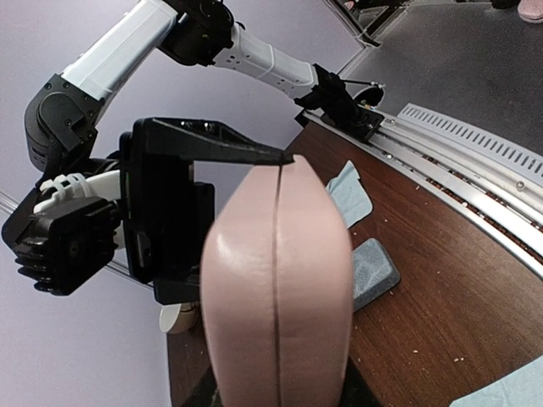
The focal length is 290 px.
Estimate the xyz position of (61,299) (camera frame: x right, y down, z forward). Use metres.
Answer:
(-0.573, 0.231, 0.580)

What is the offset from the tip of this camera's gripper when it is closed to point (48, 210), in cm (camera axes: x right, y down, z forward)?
(-10.2, -5.4, 0.4)

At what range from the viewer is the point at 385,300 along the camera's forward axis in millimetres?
341

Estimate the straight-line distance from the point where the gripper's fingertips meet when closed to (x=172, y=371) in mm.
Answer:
685

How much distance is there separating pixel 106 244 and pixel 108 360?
649 millimetres

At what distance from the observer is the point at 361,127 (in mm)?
531

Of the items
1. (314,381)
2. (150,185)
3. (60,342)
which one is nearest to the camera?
(314,381)

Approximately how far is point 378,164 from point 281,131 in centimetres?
39.1

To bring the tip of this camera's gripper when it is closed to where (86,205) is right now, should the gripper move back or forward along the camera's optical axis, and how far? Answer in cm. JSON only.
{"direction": "forward", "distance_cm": 1.8}

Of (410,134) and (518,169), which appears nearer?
(518,169)

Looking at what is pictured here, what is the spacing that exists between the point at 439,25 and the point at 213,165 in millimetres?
695

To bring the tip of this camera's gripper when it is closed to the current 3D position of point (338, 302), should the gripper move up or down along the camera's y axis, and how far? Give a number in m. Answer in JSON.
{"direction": "up", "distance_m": 0.037}

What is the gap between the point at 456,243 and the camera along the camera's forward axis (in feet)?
0.994

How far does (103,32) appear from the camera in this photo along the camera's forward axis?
0.506 meters

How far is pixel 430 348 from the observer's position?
0.871 feet

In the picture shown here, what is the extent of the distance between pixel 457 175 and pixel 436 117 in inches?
4.94

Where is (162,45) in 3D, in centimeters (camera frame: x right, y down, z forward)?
(-16.0, -23.0, 32.6)

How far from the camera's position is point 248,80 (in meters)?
0.694

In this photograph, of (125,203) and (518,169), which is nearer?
(125,203)

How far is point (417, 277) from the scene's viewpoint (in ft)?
1.060

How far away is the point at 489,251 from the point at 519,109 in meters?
0.223

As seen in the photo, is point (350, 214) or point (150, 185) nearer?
point (150, 185)

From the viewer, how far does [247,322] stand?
0.048m

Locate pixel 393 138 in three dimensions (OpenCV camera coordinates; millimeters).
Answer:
(205, -132, 474)

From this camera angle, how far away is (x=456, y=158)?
35.3 centimetres

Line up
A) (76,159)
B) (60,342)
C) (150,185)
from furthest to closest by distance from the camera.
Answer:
(60,342) → (76,159) → (150,185)

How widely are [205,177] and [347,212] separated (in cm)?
44.6
